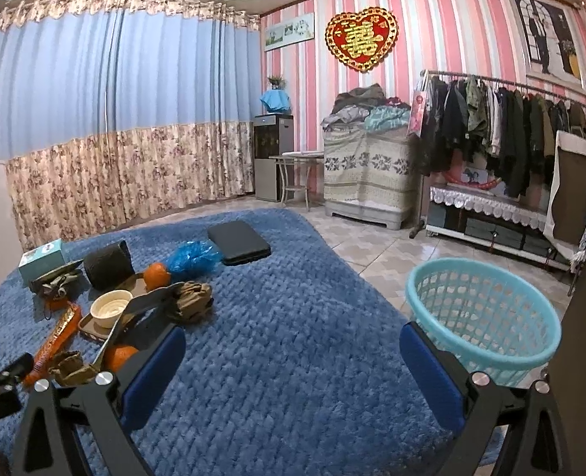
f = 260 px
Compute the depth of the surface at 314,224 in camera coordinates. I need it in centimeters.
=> 219.5 centimeters
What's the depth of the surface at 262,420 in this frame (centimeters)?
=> 15.9 centimeters
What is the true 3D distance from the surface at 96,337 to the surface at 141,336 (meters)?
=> 0.061 meters
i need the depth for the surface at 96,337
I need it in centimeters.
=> 21.5 centimeters
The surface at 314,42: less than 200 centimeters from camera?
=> no
